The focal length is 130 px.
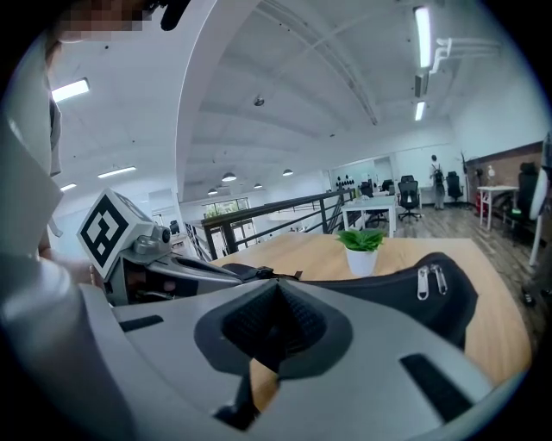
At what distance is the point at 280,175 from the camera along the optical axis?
20.704 feet

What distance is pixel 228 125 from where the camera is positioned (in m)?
3.350

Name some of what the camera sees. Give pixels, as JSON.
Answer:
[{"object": "pulls", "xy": [423, 284]}]

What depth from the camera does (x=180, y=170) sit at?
2.353m

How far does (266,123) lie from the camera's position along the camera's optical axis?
3719 millimetres

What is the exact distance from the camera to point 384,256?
41.2cm

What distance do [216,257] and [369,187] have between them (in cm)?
364.6

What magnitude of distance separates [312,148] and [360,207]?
208.10 inches

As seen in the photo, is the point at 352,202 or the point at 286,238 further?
the point at 352,202

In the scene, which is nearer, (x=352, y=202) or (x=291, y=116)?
(x=352, y=202)

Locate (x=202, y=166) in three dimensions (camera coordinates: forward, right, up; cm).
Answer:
(490.9, -317.9, 218.3)

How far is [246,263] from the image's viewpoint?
2.096 feet

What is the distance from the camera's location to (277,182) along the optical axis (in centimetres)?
632.7

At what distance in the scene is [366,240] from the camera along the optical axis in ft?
1.096

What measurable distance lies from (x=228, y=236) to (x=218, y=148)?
464.4 cm

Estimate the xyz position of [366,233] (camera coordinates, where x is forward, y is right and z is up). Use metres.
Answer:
(0.352, 0.276, -0.050)

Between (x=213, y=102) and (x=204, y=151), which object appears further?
(x=204, y=151)

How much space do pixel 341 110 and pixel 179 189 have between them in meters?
6.054
